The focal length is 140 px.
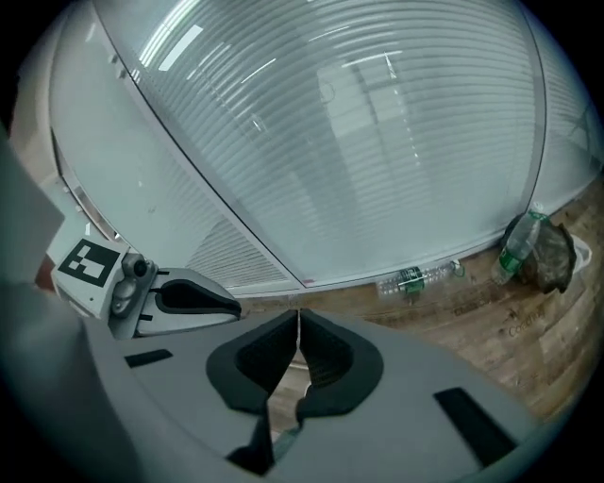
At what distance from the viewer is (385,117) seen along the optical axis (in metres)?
0.198

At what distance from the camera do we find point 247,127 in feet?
0.785

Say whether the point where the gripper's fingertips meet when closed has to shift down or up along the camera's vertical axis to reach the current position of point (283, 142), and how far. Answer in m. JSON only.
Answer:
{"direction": "up", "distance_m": 0.252}

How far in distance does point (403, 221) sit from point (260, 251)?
478 millimetres

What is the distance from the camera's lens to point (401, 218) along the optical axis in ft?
1.146

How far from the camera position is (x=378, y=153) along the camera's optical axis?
25.0 cm

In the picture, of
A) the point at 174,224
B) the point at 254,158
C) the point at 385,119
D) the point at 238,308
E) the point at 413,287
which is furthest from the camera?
the point at 174,224

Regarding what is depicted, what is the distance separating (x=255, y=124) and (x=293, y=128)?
0.078 meters

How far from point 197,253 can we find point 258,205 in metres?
0.462

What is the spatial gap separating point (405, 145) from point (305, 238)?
0.361 m

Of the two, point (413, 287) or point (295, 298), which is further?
point (295, 298)

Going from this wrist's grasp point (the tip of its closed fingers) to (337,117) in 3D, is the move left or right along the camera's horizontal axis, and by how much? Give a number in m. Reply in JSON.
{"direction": "right", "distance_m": 0.075}

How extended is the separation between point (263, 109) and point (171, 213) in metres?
0.481

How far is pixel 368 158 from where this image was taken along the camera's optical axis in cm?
26.3

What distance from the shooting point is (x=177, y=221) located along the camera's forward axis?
1.446ft

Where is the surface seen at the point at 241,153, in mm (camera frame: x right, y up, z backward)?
(-135, 193, -278)

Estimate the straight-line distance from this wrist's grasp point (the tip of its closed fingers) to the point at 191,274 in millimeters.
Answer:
138

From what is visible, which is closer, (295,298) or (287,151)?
(287,151)

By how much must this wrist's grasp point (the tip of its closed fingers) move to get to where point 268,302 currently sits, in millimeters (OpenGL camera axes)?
(-172, -291, -624)

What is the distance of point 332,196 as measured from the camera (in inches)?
13.42

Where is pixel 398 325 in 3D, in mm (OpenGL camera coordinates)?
(333, -297, -388)

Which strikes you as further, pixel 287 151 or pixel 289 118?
pixel 287 151

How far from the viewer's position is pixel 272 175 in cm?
31.4

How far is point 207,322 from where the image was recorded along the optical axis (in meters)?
0.108

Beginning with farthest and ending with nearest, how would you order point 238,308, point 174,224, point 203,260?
1. point 203,260
2. point 174,224
3. point 238,308

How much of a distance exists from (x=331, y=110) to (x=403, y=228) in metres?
0.362

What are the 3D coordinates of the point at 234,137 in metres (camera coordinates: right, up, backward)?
(-0.144, 0.220, -0.252)
